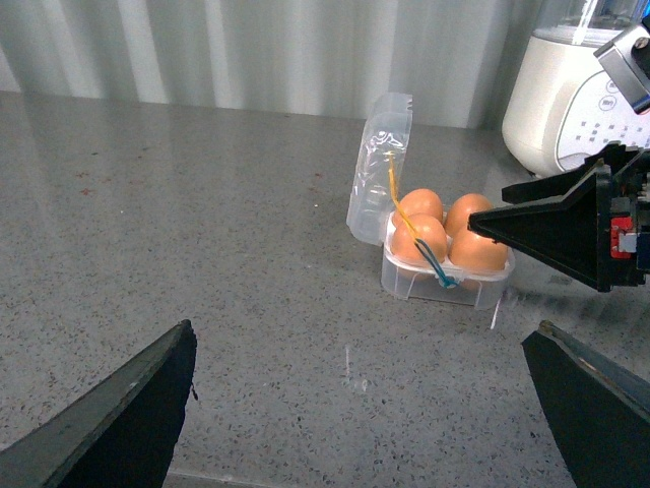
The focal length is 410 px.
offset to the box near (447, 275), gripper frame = 8.1 centimetres right, 9.3 centimetres down, 16.8 centimetres forward
